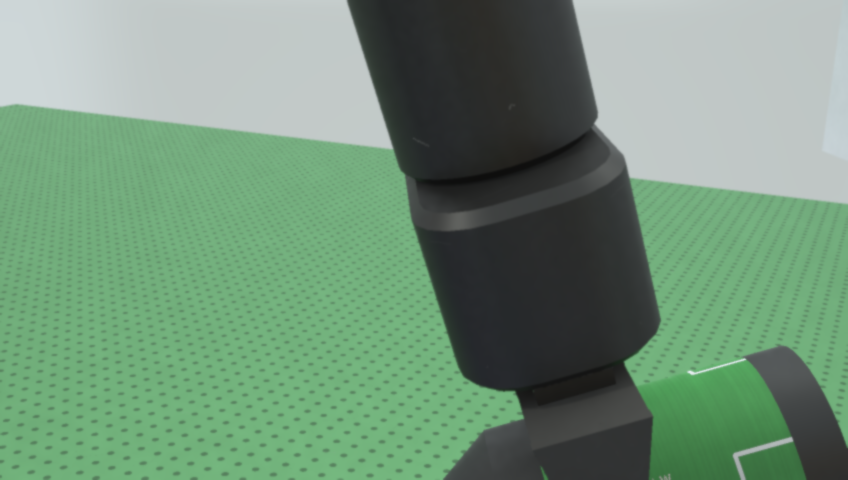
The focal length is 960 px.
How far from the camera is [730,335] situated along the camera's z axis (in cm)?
275.0

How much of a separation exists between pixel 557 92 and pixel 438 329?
2.52 meters

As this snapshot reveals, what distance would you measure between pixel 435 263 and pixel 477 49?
0.06 m

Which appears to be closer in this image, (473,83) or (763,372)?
(473,83)

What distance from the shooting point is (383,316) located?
284.8cm

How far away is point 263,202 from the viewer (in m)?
4.04

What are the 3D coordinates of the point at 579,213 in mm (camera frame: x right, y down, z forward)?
(39, -7, 243)

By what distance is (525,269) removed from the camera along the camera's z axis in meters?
0.25

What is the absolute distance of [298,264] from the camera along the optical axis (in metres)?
3.29

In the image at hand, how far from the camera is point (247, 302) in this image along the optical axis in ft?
9.64

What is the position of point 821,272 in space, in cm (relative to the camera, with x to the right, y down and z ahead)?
(135.4, 11.1, 328.5)

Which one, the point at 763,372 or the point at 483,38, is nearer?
the point at 483,38

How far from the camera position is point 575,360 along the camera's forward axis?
25.7 cm

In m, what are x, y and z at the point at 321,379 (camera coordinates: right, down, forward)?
(-0.259, 0.353, 2.439)

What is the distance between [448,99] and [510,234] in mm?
40

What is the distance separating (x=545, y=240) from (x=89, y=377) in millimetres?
2380

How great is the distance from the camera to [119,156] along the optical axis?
4.82 metres

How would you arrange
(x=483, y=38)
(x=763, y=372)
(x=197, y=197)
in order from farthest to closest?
(x=197, y=197) → (x=763, y=372) → (x=483, y=38)

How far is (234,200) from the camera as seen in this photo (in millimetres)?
4058

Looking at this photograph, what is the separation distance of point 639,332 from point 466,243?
0.180 feet

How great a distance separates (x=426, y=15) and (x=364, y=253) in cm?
317.3

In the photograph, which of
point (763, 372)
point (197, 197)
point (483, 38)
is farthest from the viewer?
point (197, 197)
